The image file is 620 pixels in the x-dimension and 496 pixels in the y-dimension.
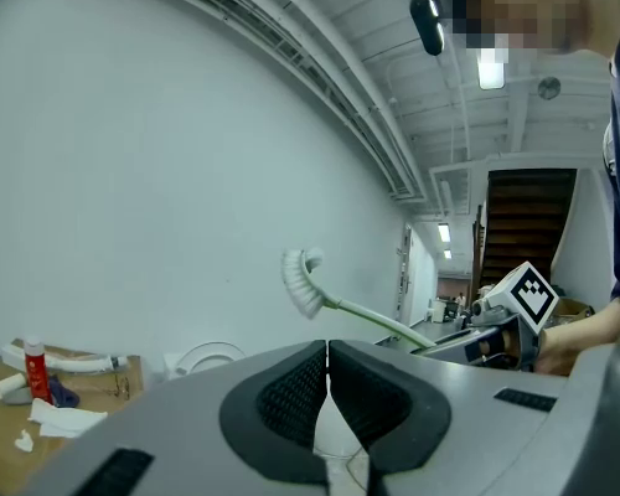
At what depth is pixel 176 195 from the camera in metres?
0.739

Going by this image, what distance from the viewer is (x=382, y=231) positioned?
2.349m

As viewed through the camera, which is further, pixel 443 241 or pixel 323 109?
pixel 443 241

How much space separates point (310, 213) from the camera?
1367 millimetres

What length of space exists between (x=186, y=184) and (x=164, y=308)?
22.13 inches

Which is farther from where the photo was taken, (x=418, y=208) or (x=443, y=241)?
(x=443, y=241)

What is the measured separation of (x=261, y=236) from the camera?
107.3cm

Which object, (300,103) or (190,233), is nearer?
(190,233)

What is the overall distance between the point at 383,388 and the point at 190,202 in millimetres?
969

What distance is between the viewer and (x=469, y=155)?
1.534m

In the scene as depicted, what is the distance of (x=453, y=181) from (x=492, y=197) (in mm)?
623

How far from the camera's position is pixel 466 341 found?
0.472 feet

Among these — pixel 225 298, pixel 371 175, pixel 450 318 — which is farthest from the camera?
pixel 450 318

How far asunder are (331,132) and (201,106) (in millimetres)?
1129

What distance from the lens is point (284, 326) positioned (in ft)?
3.901

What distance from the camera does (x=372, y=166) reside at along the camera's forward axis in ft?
7.002

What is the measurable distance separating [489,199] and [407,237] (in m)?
1.475

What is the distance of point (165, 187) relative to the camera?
2.297ft

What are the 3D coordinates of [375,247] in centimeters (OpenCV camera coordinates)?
(79.2, -0.9, 219.0)

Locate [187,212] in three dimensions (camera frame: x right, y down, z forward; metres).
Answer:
(-0.560, -0.162, 0.778)

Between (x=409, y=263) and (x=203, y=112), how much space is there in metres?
3.417

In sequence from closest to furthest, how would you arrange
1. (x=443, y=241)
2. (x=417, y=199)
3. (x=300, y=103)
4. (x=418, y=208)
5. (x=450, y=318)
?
(x=300, y=103) → (x=417, y=199) → (x=418, y=208) → (x=443, y=241) → (x=450, y=318)

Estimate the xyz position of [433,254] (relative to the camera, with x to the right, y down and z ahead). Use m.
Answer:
(3.141, 0.167, 4.195)
